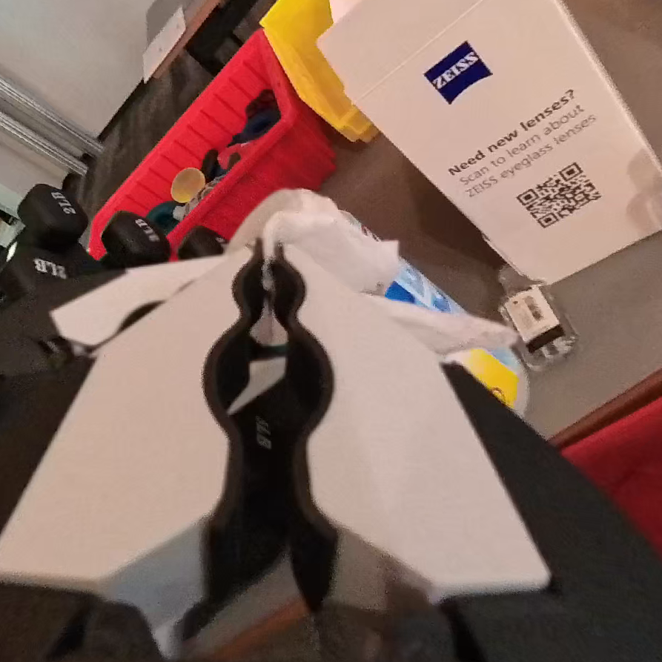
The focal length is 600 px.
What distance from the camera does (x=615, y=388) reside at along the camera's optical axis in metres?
0.384

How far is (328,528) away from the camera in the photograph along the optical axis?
0.072m

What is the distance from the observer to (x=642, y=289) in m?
0.401

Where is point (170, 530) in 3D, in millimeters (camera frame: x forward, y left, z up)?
(68, 19, -23)

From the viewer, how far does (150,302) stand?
0.274 metres

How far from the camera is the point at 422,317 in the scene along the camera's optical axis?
0.560 feet

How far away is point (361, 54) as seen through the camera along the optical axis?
0.955 feet

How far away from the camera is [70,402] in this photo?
84 mm

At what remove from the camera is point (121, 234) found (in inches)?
20.10

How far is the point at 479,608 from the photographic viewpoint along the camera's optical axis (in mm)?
66
